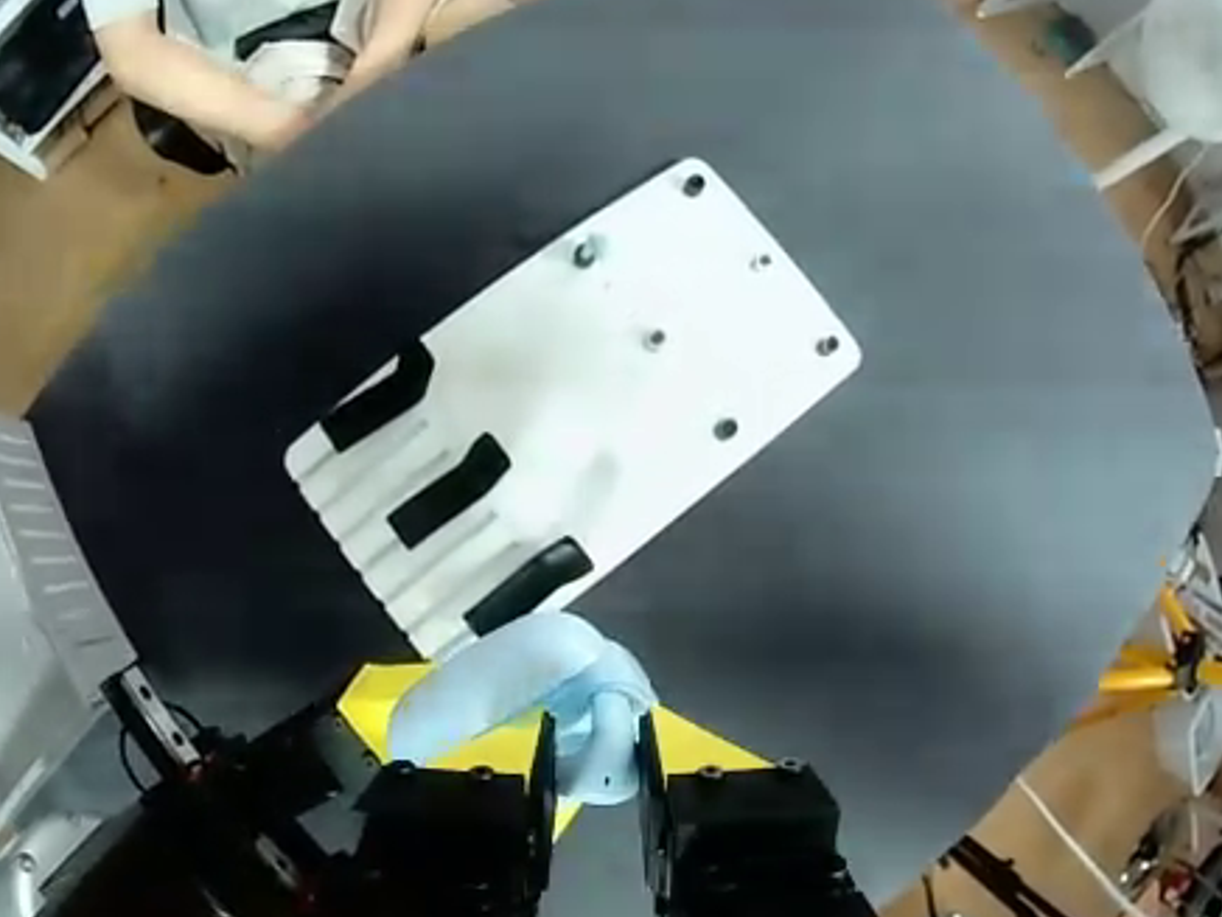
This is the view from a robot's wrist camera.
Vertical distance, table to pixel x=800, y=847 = 244mm
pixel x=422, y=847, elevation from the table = 239mm
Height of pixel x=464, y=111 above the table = 0mm
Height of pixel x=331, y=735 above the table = 193mm
